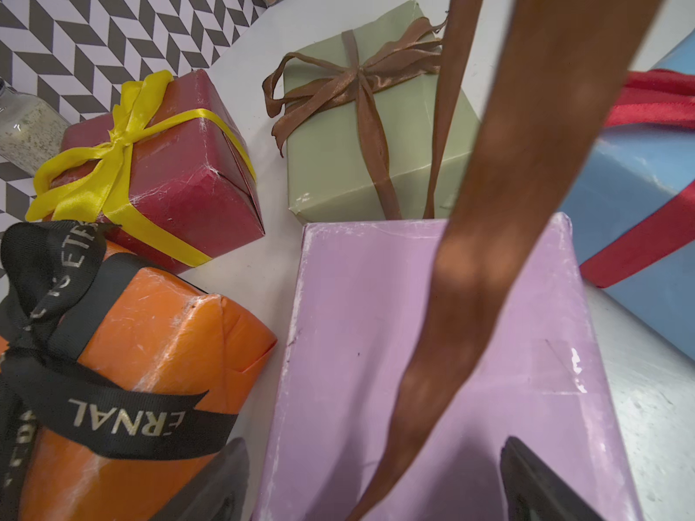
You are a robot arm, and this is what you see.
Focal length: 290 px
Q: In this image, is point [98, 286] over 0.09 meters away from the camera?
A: Yes.
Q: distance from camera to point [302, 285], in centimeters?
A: Estimated at 14.1 centimeters.
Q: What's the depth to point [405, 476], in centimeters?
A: It's roughly 10.1 centimeters from the lens.
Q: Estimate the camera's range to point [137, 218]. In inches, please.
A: 8.1 inches from the camera.
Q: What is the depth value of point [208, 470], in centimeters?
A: Somewhere near 7.3 centimeters.
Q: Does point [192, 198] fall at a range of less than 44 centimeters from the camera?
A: Yes.
